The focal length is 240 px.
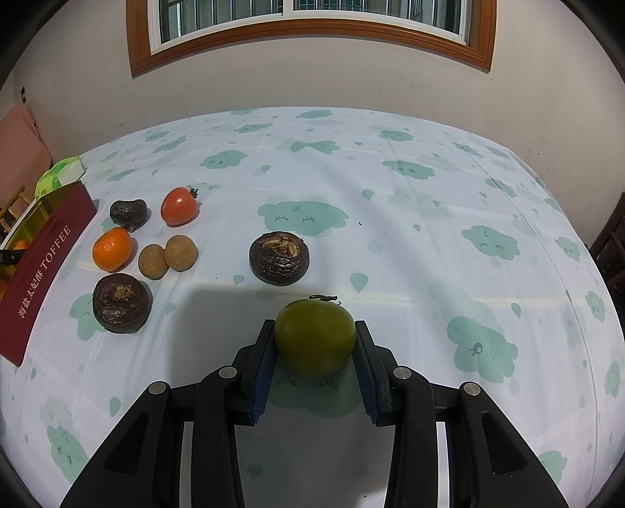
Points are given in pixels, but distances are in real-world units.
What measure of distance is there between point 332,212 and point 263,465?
0.18m

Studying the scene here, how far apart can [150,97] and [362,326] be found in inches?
51.55

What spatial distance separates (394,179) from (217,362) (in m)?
0.23

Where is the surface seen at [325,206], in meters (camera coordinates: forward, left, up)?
(0.199, -0.010, 0.049)

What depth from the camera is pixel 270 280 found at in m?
0.14

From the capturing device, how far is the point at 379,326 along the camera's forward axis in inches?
5.16

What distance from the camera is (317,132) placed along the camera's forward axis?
32.2 centimetres

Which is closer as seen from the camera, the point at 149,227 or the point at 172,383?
the point at 172,383

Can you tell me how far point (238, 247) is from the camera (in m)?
0.17

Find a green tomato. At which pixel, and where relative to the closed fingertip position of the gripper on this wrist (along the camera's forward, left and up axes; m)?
(314, 337), offset (-0.032, 0.001, 0.007)

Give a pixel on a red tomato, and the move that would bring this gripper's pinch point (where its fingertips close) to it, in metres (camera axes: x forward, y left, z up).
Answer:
(178, 205), offset (0.043, 0.113, 0.086)

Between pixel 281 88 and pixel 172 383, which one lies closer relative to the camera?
pixel 172 383

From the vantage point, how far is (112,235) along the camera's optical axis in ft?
0.46

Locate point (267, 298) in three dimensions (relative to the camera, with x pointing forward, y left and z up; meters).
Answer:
(0.143, 0.027, -0.020)

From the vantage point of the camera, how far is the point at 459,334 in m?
0.12

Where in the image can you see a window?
(312, 23)

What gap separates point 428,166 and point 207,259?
275 mm

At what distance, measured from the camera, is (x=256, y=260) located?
0.470 ft

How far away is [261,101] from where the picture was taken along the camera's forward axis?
77.1 cm
